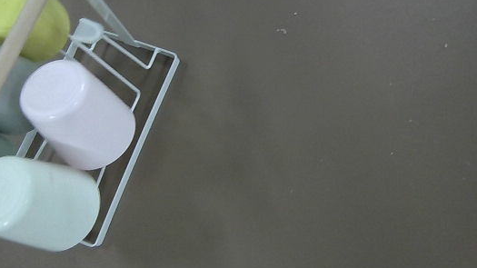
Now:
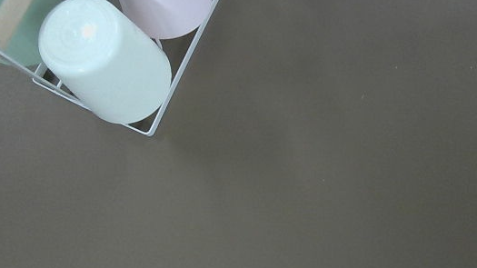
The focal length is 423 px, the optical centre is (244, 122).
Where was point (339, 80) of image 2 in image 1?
[270, 177]
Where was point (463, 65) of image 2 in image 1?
[385, 152]
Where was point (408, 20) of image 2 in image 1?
[330, 114]
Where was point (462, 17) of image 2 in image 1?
[380, 106]
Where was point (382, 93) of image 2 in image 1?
[310, 186]
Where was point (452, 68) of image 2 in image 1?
[375, 156]
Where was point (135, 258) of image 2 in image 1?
out of view
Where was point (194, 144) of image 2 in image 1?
[141, 250]
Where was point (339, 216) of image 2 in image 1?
out of view
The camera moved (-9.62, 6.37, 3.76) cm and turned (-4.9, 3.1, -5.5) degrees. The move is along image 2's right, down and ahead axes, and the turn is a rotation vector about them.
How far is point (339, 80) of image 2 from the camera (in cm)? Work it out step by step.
In image 1: (270, 177)
Lens distortion: small
Corrected for the turn = (270, 177) rotated by (4.9, -3.1, 5.5) degrees = (243, 142)
Shift in x = 243 - 339 = -96 px
Pixels from centre = 243 - 244 = -1 px
Depth = (focal length * move right - pixels from centre * move ahead) / shift = (423 * (-9.62) - (-1) * 3.76) / (-96) = (-4069.26 - (-3.76)) / (-96) = -4065.5 / (-96) = 42.3 cm
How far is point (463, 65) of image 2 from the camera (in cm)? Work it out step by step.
In image 1: (385, 152)
Lens distortion: small
Corrected for the turn = (385, 152) rotated by (4.9, -3.1, 5.5) degrees = (358, 128)
Shift in x = 358 - 463 = -105 px
Pixels from centre = 358 - 244 = 114 px
Depth = (focal length * move right - pixels from centre * move ahead) / shift = (423 * (-9.62) - 114 * 3.76) / (-105) = (-4069.26 - 428.64) / (-105) = -4497.9 / (-105) = 42.8 cm
